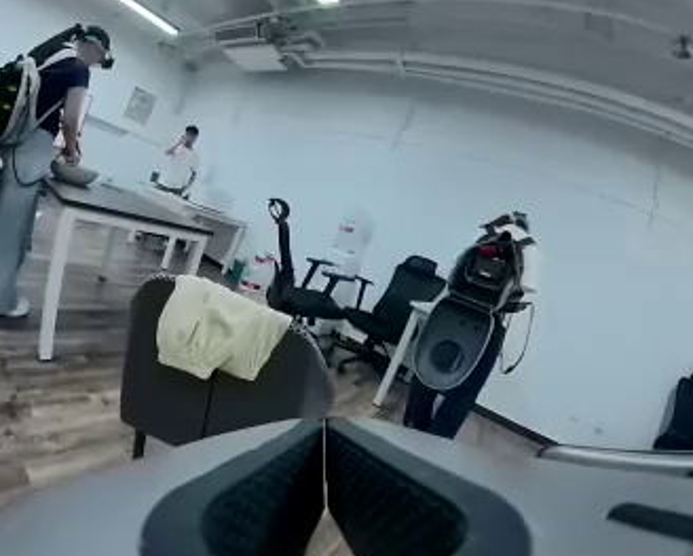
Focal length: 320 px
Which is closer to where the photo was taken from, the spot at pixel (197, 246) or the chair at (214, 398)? The chair at (214, 398)
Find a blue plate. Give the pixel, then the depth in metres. Not visible
